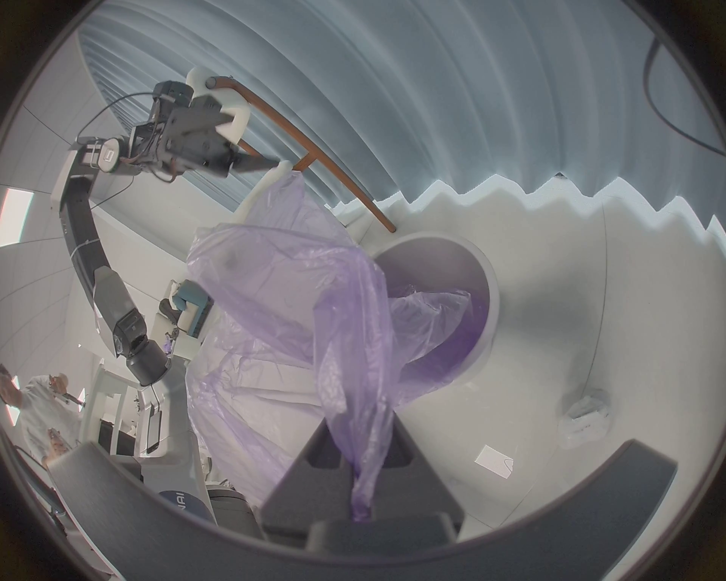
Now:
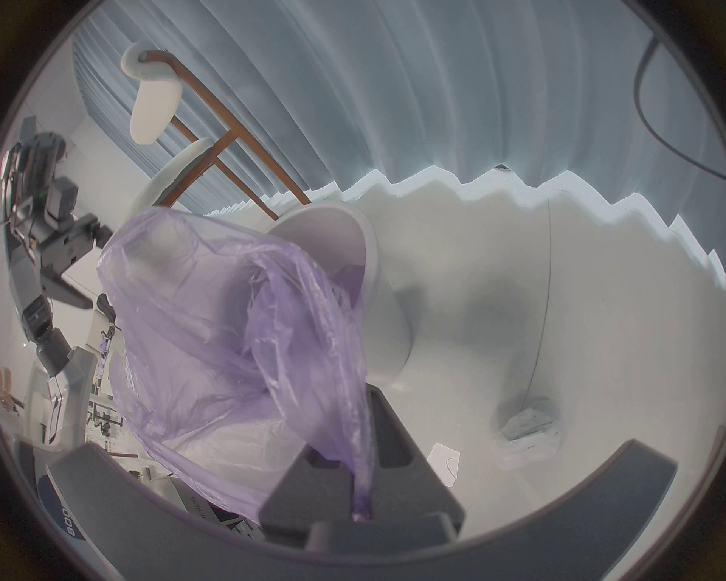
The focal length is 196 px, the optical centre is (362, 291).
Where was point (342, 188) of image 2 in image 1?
[408, 199]
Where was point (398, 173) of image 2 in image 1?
[465, 184]
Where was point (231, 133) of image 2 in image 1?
[310, 153]
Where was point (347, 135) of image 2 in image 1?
[412, 150]
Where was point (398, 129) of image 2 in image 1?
[463, 144]
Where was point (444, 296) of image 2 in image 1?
[517, 301]
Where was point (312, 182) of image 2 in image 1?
[378, 194]
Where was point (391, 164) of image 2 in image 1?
[459, 177]
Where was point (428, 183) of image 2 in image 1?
[493, 192]
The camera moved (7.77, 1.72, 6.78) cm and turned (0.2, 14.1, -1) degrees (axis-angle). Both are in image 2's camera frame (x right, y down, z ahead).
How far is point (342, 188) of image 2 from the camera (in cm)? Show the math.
Same point in image 1: (408, 199)
Lens distortion: too large to triangulate
Depth: about 61.9 cm
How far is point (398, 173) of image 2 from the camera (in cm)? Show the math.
Same point in image 1: (465, 184)
Lens distortion: too large to triangulate
Depth: about 50.3 cm
